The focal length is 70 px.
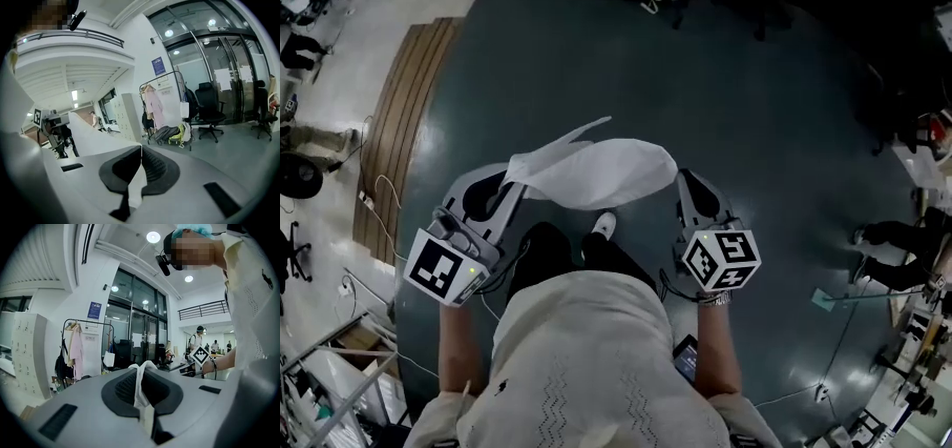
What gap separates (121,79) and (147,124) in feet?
6.872

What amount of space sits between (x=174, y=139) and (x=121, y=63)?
2.403 metres

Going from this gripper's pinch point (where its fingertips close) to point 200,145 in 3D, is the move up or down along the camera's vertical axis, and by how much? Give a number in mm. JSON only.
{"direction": "down", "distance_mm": 640}

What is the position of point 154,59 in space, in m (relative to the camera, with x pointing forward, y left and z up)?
(1.519, -0.335, 1.474)

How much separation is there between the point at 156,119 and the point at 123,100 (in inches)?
50.04

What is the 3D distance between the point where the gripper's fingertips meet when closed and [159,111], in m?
1.580

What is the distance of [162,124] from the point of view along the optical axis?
168.7cm

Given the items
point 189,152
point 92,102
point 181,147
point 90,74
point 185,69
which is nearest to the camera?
point 189,152

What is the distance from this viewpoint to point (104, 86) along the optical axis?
10.507 ft

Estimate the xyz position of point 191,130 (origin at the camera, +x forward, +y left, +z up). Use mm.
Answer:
(1128, -977, -348)

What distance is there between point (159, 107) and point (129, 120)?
1.150 m

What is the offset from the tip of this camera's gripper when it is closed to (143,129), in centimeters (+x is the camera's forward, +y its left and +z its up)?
(247.2, -5.6, -62.1)

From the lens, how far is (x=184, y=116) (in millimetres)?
1078

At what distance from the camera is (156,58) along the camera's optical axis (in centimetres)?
147.7

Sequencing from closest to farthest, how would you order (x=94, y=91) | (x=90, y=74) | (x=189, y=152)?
(x=189, y=152), (x=90, y=74), (x=94, y=91)

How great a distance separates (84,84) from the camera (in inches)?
90.73

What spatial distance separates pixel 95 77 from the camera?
7.361 feet

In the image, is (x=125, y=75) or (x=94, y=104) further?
(x=94, y=104)

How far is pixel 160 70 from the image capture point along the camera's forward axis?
1546mm

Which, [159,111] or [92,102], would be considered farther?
[92,102]

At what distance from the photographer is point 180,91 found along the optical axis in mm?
1648

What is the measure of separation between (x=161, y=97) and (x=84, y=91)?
3.073 meters

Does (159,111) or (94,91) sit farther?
(94,91)

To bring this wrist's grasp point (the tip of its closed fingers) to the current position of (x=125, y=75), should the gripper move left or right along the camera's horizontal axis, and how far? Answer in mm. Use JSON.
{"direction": "left", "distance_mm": 612}

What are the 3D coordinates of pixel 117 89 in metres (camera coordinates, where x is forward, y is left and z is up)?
(2.830, 1.120, 1.042)

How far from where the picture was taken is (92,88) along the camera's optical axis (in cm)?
307.6

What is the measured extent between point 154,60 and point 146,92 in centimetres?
104.8
